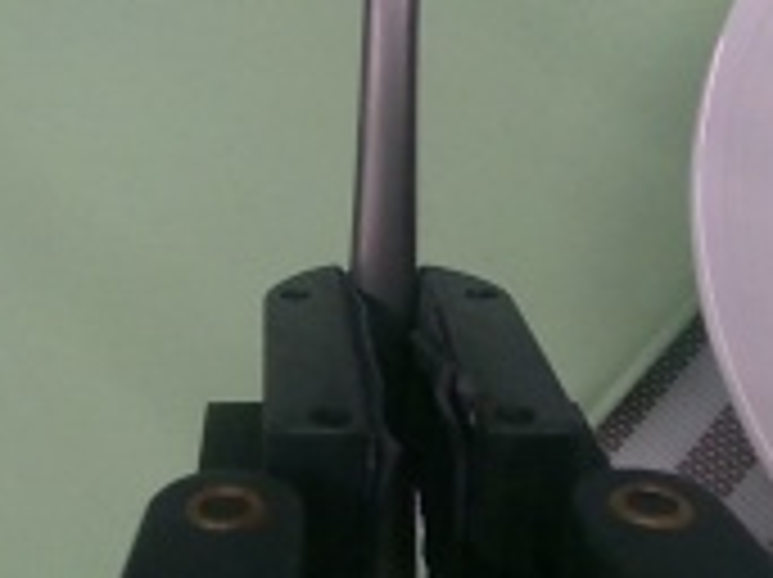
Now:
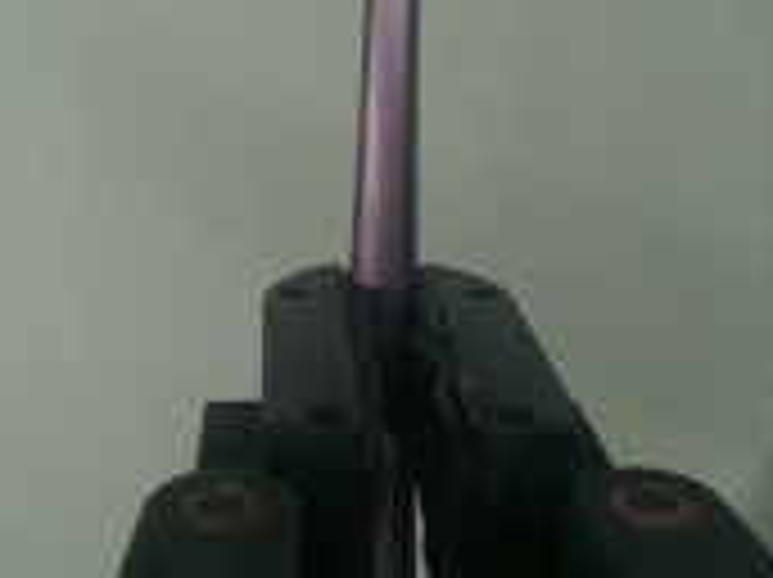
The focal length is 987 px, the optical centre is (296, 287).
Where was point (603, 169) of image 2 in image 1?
[455, 203]
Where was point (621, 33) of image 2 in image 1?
[490, 109]
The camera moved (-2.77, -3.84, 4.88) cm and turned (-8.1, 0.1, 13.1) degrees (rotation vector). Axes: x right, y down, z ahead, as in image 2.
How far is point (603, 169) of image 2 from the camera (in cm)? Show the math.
In image 1: (455, 203)
Lens distortion: small
With the camera's turn undone = (455, 203) rotated by (8.1, -0.1, -13.1) degrees = (417, 26)
Shift in x = 417 − 603 = -186 px
Pixels from centre = 417 − 296 = 121 px
Depth = (focal length × move right − pixels from centre × move ahead) ÷ shift = (987 × (-2.77) − 121 × 4.88) ÷ (-186) = (-2733.99 − 590.48) ÷ (-186) = -3324.47 ÷ (-186) = 17.9 cm
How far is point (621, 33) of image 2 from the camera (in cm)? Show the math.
In image 1: (490, 109)
Lens distortion: small
With the camera's turn undone = (490, 109) rotated by (8.1, -0.1, -13.1) degrees = (432, -80)
Shift in x = 432 − 621 = -189 px
Pixels from centre = 432 − 296 = 136 px
Depth = (focal length × move right − pixels from centre × move ahead) ÷ shift = (987 × (-2.77) − 136 × 4.88) ÷ (-189) = (-2733.99 − 663.68) ÷ (-189) = -3397.67 ÷ (-189) = 18.0 cm
